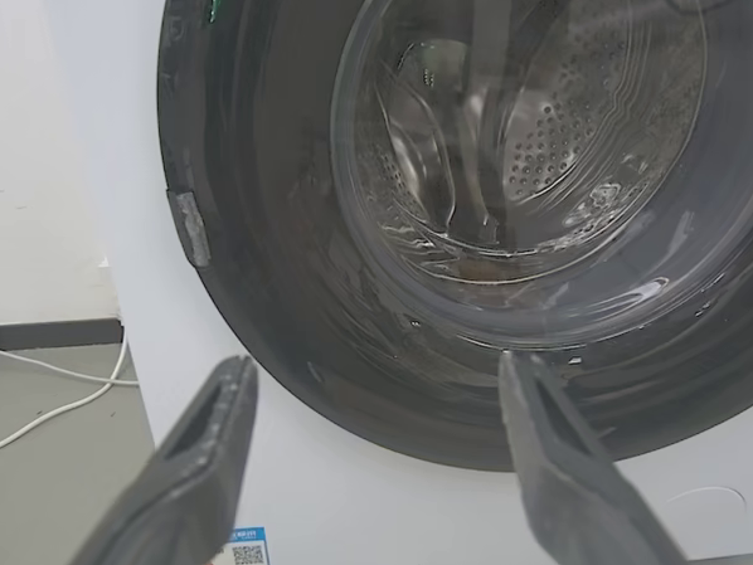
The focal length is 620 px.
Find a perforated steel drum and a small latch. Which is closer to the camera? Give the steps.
Perforated steel drum: pixel (559, 137), depth ≈ 47.1 cm
Small latch: pixel (190, 230), depth ≈ 38.5 cm
Compare the depths: 38.5 < 47.1
Closer: small latch
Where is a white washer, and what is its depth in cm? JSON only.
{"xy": [346, 517], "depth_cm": 58.5}
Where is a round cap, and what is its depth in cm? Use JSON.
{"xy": [704, 501], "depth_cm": 62.9}
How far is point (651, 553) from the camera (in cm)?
6.8
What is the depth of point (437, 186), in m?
0.480
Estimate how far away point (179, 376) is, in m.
0.478
